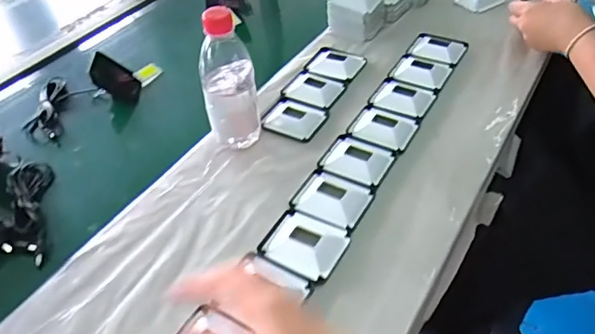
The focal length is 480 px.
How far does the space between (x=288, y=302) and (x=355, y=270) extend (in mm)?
180

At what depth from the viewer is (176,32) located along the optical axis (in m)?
0.887

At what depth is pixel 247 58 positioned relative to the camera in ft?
1.834

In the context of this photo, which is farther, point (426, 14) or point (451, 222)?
point (426, 14)

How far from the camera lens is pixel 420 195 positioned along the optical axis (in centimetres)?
54.1

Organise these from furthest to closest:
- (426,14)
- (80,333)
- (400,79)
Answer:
(426,14)
(400,79)
(80,333)

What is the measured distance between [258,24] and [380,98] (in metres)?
0.830

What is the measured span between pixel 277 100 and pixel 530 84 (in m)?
0.351

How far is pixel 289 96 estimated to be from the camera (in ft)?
2.220

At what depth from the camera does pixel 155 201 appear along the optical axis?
0.566 meters

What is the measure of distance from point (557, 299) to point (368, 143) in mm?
537

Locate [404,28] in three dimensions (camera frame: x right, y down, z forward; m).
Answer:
(0.180, -0.232, 0.802)

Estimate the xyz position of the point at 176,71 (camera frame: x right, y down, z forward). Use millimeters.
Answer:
(-206, -162, 813)

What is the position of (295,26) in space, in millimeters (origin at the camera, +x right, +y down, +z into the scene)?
(-7, -404, 1382)

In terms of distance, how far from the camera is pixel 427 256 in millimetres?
479

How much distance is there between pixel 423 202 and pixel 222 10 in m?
0.305

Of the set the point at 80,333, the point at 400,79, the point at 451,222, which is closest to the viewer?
the point at 80,333

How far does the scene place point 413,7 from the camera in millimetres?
845

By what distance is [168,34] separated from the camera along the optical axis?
88.8 cm

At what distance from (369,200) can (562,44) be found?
0.378m

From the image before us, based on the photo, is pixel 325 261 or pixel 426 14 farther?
pixel 426 14

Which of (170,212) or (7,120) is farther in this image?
(7,120)

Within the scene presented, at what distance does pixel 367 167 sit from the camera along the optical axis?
56.0 cm
